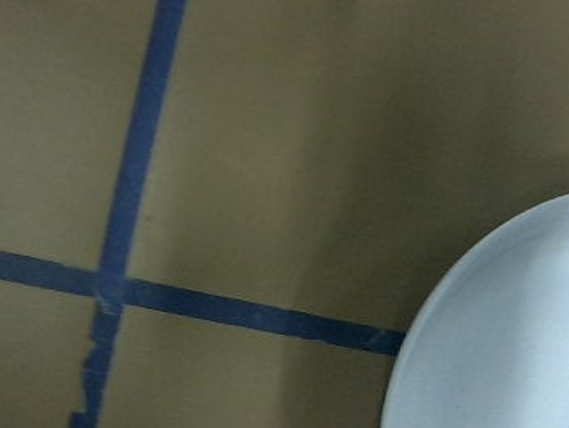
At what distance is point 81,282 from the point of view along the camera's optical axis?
0.29 m

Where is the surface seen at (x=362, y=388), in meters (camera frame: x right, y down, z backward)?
(0.033, 0.075, -0.321)

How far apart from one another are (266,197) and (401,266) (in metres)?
0.07

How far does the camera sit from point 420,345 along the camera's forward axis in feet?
1.04

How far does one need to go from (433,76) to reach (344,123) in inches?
1.69

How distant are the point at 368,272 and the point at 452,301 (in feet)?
0.12

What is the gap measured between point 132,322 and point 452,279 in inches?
5.23

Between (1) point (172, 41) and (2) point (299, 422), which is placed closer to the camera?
(1) point (172, 41)

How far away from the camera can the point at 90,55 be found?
11.26 inches

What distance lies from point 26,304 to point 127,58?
104 mm

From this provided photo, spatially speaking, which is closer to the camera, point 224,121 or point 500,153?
point 224,121

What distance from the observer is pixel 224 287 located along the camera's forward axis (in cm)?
30.6

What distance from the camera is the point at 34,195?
28.9 cm

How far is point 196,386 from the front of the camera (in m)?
0.31

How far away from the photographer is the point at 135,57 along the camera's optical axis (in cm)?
28.9

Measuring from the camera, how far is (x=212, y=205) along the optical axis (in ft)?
0.99

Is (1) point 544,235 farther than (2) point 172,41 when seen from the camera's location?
Yes

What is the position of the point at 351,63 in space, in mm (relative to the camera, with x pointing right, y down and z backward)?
(27, -62, -304)

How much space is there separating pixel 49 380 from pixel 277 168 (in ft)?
0.41

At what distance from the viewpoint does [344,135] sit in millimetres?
307

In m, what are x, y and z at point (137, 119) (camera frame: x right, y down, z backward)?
(-0.058, -0.037, -0.292)
